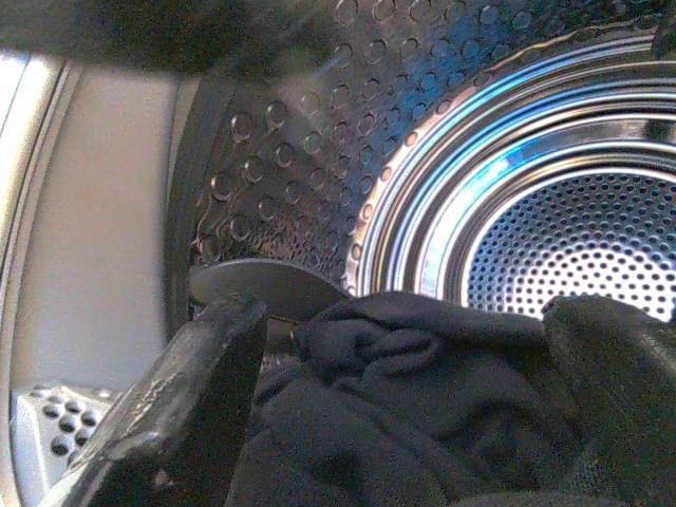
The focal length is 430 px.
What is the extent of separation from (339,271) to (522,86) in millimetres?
320

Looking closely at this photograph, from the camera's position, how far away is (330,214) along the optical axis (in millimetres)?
527

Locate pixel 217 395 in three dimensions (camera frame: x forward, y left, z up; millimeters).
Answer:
(67, 19, -23)

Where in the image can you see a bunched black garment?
(412, 401)

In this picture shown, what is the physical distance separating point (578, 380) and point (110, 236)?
0.210 metres

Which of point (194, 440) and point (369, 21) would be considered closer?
point (194, 440)

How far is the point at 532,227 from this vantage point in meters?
0.562

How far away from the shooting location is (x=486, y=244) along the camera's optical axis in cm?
58.3

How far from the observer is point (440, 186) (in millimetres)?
581

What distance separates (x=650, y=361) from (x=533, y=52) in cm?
51.3

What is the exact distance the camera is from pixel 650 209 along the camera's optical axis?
1.640 ft

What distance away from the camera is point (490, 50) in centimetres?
48.9

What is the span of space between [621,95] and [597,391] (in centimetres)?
53.1

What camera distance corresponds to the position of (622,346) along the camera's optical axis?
2.87 inches

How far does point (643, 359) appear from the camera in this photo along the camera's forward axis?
2.72 inches

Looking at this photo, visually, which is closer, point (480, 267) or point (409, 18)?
point (409, 18)

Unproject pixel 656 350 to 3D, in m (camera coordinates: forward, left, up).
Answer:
(0.069, -0.051, -0.016)

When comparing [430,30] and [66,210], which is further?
[430,30]
